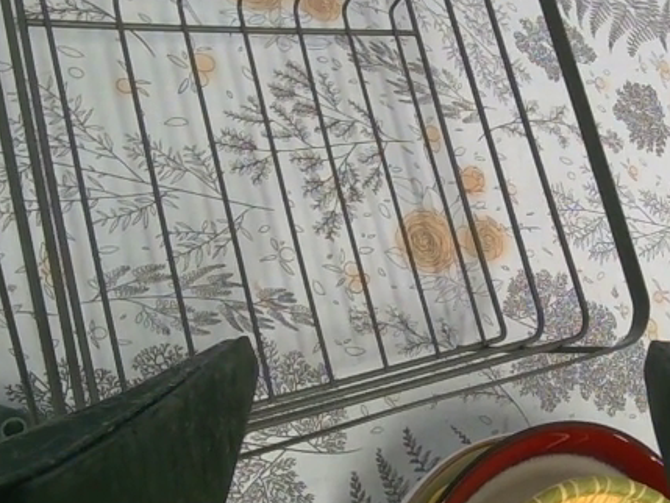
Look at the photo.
[request] Looking at this photo, what's the depth of pixel (x=588, y=369)?
[reply] Along the camera's viewing axis, pixel (x=588, y=369) is 41 centimetres out.
[request] Do you have the red-rimmed cream plate in sight?
[reply] Yes
[request] I want to know how far pixel (x=456, y=172) is from the camera.
[reply] From where the picture was taken, pixel (x=456, y=172) is about 42 centimetres away.
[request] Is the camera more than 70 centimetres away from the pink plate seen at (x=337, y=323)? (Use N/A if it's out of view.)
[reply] N/A
